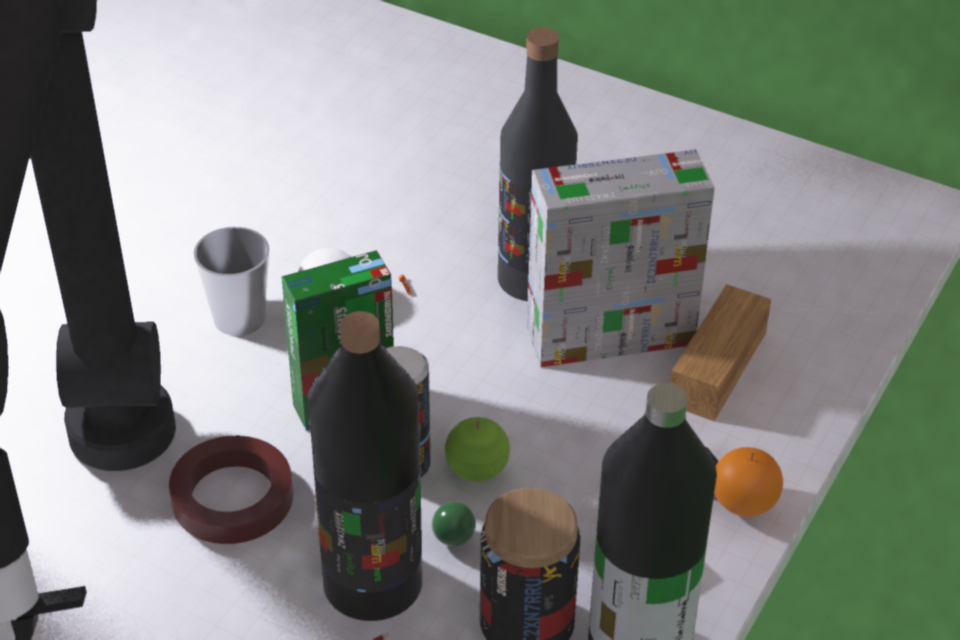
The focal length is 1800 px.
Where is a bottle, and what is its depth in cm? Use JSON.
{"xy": [529, 150], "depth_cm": 172.9}
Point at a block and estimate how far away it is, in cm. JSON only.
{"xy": [721, 350], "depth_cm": 174.0}
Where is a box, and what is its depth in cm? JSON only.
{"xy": [617, 256], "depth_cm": 170.7}
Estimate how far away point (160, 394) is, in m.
1.71
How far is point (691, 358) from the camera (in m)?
1.73
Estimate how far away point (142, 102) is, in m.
2.10
